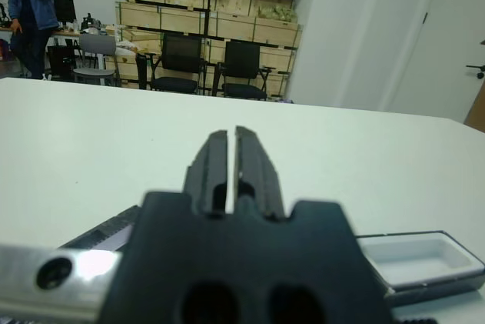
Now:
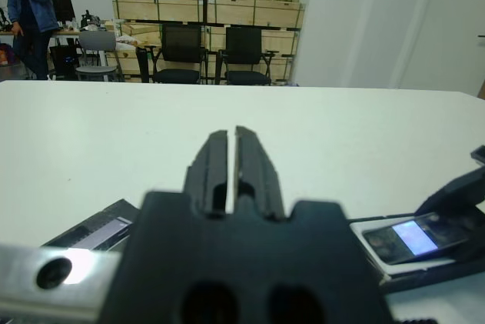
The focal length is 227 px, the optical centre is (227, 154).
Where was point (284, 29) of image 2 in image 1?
[282, 47]
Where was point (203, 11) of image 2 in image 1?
[204, 24]
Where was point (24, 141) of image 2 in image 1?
[23, 139]
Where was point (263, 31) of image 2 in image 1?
[261, 48]
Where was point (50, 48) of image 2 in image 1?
[48, 47]
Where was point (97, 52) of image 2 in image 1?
[95, 55]
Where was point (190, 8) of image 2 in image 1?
[192, 20]
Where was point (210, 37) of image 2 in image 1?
[209, 49]
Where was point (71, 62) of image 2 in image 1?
[68, 63]
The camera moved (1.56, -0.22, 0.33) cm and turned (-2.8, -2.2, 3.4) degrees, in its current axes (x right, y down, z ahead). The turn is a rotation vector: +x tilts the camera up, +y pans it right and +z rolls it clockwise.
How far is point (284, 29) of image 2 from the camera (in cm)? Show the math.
Same point in image 1: (282, 47)
Lens distortion: small
With the camera's turn undone = (282, 47) rotated by (2.8, 2.2, -3.4) degrees = (286, 28)
Disparity in x = 286 - 284 = 2 px, too small to triangulate
Depth: about 234.5 cm
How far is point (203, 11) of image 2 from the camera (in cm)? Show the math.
Same point in image 1: (204, 24)
Lens distortion: small
With the camera's turn undone = (204, 24) rotated by (2.8, 2.2, -3.4) degrees = (204, 11)
Disparity in x = 204 - 203 = 1 px, too small to triangulate
Depth: about 231.7 cm
